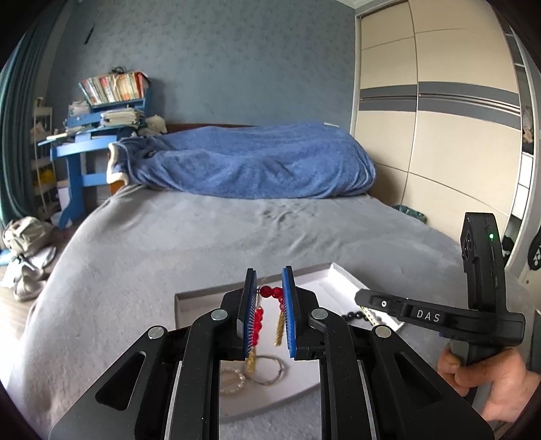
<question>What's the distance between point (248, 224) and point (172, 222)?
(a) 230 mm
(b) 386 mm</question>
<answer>a</answer>
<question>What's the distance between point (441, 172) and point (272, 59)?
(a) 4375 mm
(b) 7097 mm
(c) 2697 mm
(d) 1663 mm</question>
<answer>d</answer>
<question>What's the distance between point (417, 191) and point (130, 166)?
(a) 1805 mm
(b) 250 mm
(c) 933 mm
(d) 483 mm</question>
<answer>a</answer>
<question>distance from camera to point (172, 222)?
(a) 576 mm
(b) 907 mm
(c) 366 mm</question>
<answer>a</answer>
